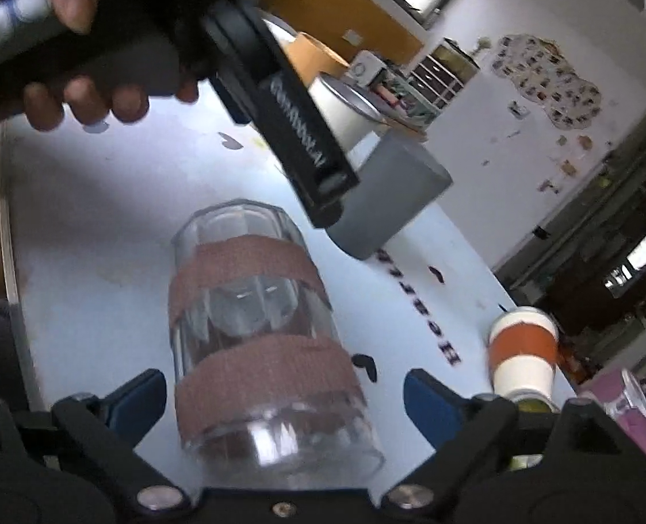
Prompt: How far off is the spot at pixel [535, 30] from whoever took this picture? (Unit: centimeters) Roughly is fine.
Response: 240 cm.

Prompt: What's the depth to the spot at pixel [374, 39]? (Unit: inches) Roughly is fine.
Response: 104 in.

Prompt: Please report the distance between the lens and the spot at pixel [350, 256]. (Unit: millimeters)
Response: 392 mm.

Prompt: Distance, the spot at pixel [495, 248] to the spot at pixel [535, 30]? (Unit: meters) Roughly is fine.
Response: 1.59 m.

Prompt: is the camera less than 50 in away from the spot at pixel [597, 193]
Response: Nope.

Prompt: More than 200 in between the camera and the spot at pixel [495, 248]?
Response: Nope.

